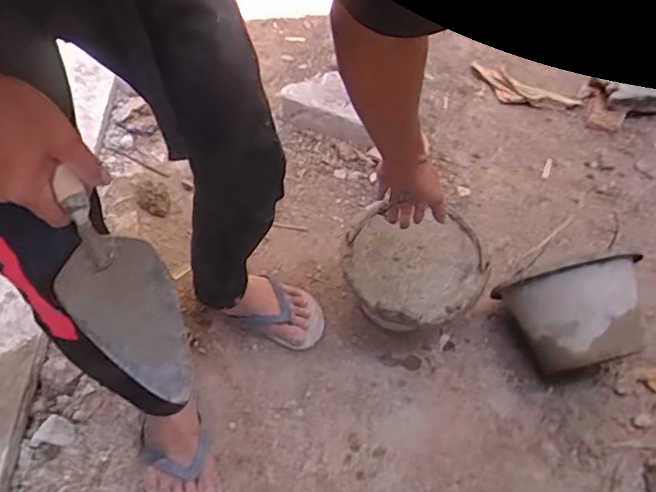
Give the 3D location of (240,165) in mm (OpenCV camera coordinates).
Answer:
(-101, -93, 618)

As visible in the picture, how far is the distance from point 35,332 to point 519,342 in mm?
889

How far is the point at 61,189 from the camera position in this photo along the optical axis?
1.484 ft

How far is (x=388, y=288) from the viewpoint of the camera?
3.089 feet

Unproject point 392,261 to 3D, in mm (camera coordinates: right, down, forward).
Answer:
(118, 29, 973)

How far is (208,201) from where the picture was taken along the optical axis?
616mm

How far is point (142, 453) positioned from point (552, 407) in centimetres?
72.7

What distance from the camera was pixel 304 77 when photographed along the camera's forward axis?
4.866 ft

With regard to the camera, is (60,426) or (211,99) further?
(60,426)

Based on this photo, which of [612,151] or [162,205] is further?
[612,151]

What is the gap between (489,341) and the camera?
3.393ft

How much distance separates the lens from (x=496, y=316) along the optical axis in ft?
3.463

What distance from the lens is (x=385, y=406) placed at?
3.157 feet

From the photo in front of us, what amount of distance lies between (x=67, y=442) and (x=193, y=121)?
2.010ft

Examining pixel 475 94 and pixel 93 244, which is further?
pixel 475 94

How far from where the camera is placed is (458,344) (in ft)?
3.340

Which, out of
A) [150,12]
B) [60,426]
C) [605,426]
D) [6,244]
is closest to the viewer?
[6,244]

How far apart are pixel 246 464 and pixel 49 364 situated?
0.386m

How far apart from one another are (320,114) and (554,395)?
2.563ft

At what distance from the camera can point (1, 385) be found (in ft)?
2.911

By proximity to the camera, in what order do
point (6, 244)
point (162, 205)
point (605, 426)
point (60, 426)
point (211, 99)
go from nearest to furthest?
point (6, 244), point (211, 99), point (60, 426), point (605, 426), point (162, 205)

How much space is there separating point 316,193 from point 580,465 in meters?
0.746

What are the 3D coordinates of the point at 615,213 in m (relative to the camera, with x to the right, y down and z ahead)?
(0.664, -0.074, 1.241)
